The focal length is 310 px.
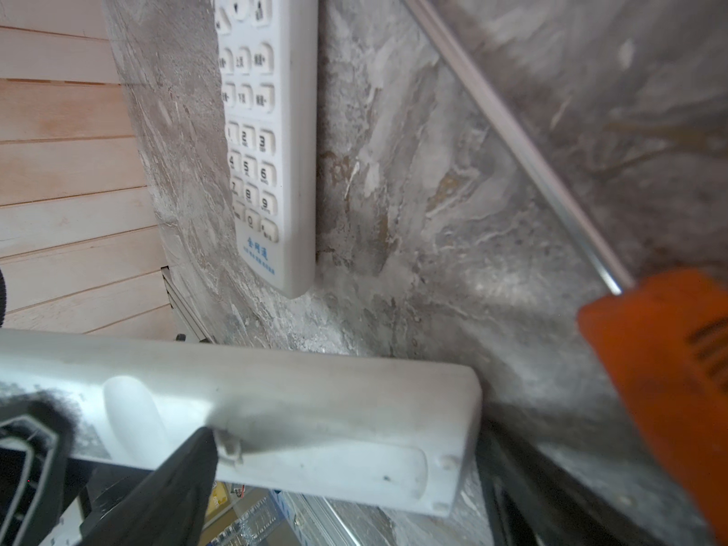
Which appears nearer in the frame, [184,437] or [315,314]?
[184,437]

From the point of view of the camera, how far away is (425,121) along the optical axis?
0.280 feet

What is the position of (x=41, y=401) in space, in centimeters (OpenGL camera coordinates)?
(-10.9, -4.0, -9.5)

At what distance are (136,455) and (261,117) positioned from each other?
0.391 feet

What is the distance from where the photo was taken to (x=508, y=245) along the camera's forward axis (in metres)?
0.079

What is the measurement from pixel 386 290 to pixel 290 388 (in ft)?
0.158

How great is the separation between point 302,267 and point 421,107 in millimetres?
72

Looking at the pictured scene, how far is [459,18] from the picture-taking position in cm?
7.2

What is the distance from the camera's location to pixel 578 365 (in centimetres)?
7.6

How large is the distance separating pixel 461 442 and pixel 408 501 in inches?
0.96

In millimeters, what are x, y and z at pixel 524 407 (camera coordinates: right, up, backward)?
(45, -35, -89)

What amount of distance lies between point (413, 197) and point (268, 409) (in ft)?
0.240

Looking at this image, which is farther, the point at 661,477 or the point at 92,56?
the point at 92,56

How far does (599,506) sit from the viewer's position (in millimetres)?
83

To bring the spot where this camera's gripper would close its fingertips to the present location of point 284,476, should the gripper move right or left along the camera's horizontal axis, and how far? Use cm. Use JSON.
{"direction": "left", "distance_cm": 1.7}

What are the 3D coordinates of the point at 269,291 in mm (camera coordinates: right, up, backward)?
(-63, -11, -198)

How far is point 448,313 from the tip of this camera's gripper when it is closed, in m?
0.051

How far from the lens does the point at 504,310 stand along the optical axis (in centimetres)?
8.5

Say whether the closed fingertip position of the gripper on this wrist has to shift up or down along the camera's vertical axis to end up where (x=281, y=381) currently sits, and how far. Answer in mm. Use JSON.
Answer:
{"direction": "up", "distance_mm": 19}

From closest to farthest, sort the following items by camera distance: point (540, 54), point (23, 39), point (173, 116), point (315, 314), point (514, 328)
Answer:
point (540, 54), point (514, 328), point (315, 314), point (173, 116), point (23, 39)

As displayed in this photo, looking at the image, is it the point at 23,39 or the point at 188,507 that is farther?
the point at 23,39

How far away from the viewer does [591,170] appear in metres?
0.063

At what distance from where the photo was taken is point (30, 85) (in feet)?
1.153

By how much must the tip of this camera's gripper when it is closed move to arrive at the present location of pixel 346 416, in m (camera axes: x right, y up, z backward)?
(0.003, 0.012, 0.011)

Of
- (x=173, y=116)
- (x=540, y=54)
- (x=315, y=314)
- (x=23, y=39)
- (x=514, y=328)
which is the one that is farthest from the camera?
(x=23, y=39)

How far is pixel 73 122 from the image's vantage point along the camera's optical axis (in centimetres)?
38.9
